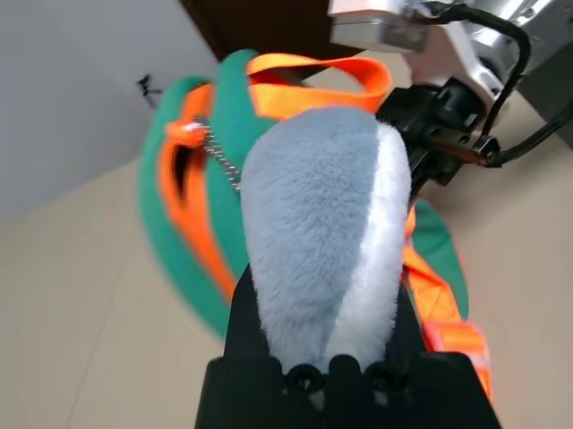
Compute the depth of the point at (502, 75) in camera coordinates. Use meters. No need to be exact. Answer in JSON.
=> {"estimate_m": 0.21}
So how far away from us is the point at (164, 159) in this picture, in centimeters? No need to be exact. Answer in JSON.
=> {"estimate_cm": 15}
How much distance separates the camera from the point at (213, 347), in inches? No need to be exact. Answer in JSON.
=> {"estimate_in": 15}
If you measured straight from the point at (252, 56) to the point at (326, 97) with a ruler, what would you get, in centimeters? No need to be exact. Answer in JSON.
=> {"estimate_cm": 5}
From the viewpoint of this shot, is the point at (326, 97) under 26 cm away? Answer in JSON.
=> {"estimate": true}
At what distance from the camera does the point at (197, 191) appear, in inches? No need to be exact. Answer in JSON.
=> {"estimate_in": 6}
